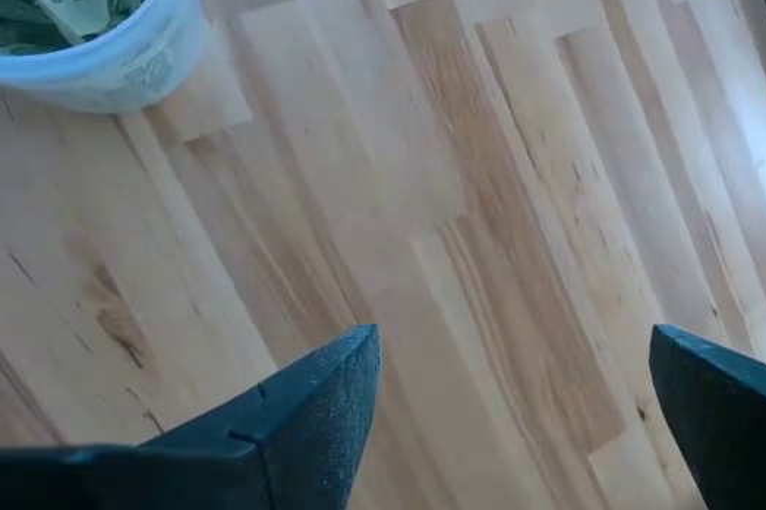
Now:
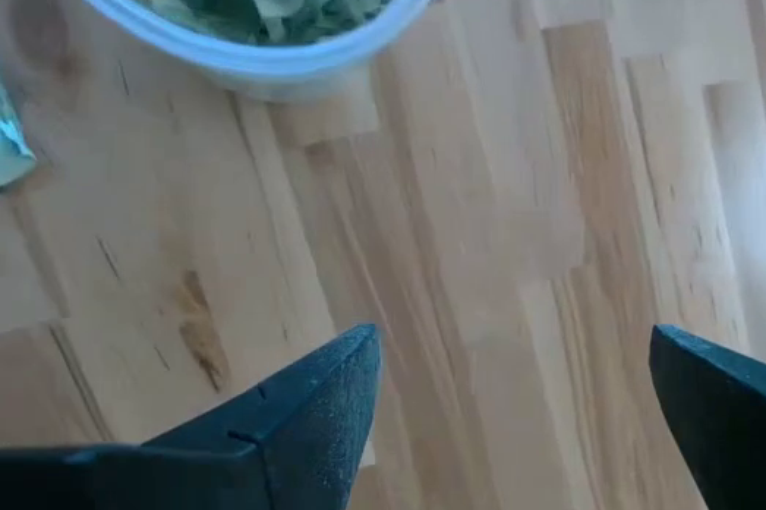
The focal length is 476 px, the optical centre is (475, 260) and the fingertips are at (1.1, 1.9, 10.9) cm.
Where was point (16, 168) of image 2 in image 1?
out of view
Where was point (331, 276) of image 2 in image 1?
[230, 252]
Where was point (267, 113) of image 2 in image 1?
[145, 118]
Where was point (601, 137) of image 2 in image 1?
[464, 96]
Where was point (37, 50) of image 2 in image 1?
out of view
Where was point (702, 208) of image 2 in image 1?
[575, 149]
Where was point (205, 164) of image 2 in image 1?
[96, 170]
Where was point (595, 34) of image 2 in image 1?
[443, 5]
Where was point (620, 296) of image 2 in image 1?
[508, 237]
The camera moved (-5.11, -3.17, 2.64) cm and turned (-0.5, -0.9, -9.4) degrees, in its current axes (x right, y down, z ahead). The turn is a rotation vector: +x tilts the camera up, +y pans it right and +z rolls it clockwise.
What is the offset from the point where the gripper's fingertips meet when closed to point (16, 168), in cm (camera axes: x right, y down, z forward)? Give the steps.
Same point in image 1: out of view, so can't triangulate
Depth ≈ 16.5 cm
Right of the camera ≈ -16.1 cm
Down from the camera ≈ -3.2 cm
From the fingertips = (right, down, depth) - fingertips = (-16.1, -3.2, 16.5) - (1.1, 1.9, 10.9) = (-17.2, -5.1, 5.6) cm
If I closed now, would that point be between the fingertips? no
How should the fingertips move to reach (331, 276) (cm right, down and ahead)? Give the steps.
Same point in image 1: (230, 252)
Lens distortion: small
Without the rotation = (230, 252) rotated by (0.5, 0.9, 9.4) degrees = (244, 209)
Parallax in x = 244 - 331 = -87 px
Pixels from centre = 244 - 475 = -231 px
Depth = (focal length · move right - pixels from centre · move ahead) / parallax = (476 · (-5.11) - (-231) · 2.64) / (-87) = (-2432.36 - (-609.84)) / (-87) = -1822.52 / (-87) = 20.9 cm
Right of the camera = (x - centre x) · depth / focal length = (331 - 475) · 20.9 / 476 = -6.3 cm
Down from the camera = (y - centre y) · depth / focal length = (276 - 260) · 20.9 / 476 = 0.7 cm
From the fingertips = (right, down, depth) - fingertips = (-6.3, 0.7, 20.9) - (1.1, 1.9, 10.9) = (-7.4, -1.2, 10.0) cm
If I closed now, would that point be between the fingertips? no
